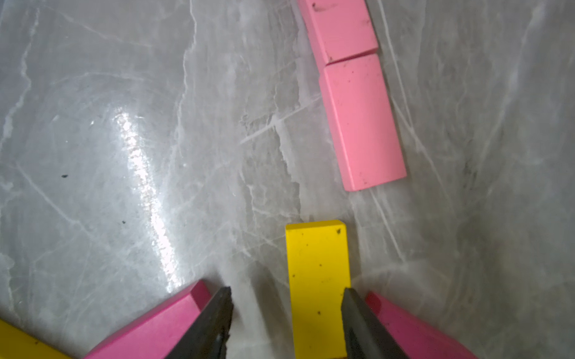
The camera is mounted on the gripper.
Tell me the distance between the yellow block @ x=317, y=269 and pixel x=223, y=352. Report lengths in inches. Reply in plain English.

The segment joining the yellow block @ x=317, y=269 and pixel x=223, y=352 has a length of 2.0 inches.

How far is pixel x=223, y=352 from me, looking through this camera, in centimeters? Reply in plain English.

The estimated depth of pixel x=223, y=352 from the camera is 8.5 centimeters.

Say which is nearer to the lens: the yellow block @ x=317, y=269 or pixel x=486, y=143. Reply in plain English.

In this photo, of the yellow block @ x=317, y=269 and pixel x=486, y=143, the one closer to the camera is the yellow block @ x=317, y=269.

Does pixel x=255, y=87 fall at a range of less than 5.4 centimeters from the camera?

No.

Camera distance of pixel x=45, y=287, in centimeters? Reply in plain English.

The camera sees pixel x=45, y=287 at a depth of 11.0 centimeters.

